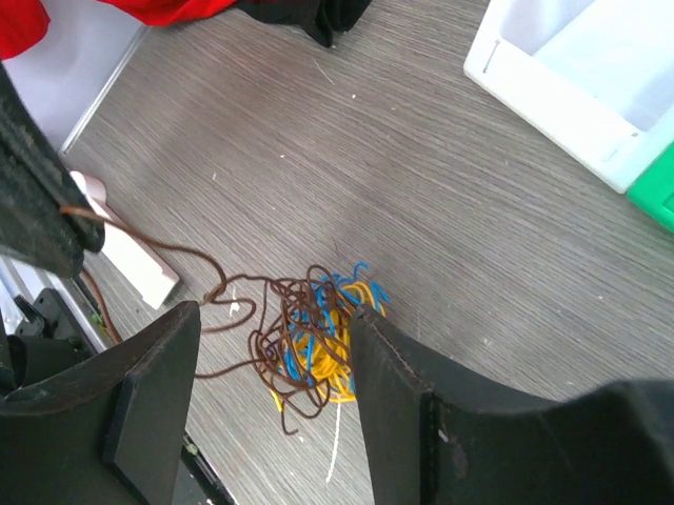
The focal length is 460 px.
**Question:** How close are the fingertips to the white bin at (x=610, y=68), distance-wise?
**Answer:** I estimate 26.8 cm.

